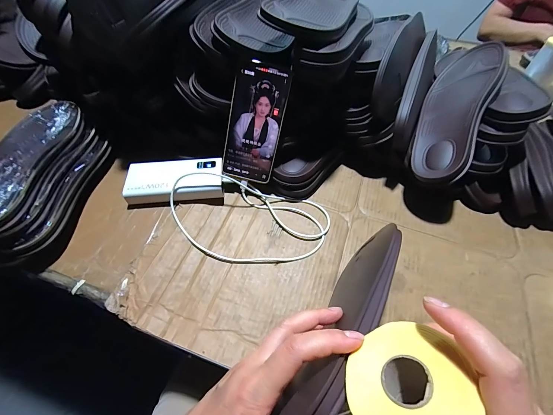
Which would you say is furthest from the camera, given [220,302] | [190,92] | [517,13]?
[517,13]

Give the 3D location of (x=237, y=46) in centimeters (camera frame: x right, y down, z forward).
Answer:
(-5.1, -21.0, 34.6)

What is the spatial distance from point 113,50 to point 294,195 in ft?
1.03

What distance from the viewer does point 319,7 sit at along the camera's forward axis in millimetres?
378

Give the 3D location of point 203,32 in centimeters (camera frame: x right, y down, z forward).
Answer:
(-9.7, -23.2, 35.3)

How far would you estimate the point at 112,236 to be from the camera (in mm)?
380

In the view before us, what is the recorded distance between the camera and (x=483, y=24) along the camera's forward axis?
946 mm

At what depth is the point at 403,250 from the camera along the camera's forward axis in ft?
1.26

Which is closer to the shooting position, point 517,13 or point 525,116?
point 525,116

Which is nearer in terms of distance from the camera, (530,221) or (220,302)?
(220,302)

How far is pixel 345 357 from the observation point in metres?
0.18

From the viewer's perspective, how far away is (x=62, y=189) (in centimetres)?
37.4

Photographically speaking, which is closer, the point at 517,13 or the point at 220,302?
the point at 220,302

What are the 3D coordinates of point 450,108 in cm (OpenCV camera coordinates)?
(27.1, -15.4, 41.3)

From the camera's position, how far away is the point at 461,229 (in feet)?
1.34

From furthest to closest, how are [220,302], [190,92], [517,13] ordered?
1. [517,13]
2. [190,92]
3. [220,302]

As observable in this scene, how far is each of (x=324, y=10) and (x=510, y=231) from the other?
1.412 ft

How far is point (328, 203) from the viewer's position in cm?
43.1

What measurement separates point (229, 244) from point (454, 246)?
331mm

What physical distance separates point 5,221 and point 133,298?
0.17 meters

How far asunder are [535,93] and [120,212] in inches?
24.78

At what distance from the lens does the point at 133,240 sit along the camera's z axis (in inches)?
14.81

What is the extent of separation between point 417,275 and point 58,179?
517 millimetres
